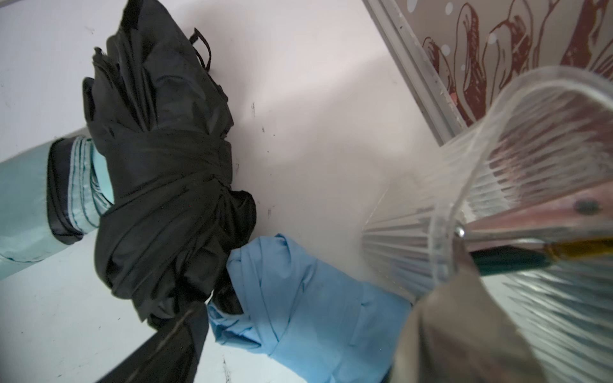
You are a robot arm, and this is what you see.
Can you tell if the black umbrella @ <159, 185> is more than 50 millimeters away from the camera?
Yes
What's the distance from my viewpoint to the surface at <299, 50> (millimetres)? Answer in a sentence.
The surface at <299, 50> is at a depth of 202 millimeters.
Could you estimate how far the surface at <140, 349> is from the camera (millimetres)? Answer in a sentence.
Measured from the camera, the surface at <140, 349> is 68 millimeters away.
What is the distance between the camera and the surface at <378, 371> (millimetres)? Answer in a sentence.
The distance from the camera to the surface at <378, 371> is 101 millimeters.
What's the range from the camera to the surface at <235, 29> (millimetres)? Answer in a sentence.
From where the picture was taken, the surface at <235, 29> is about 205 millimeters away.
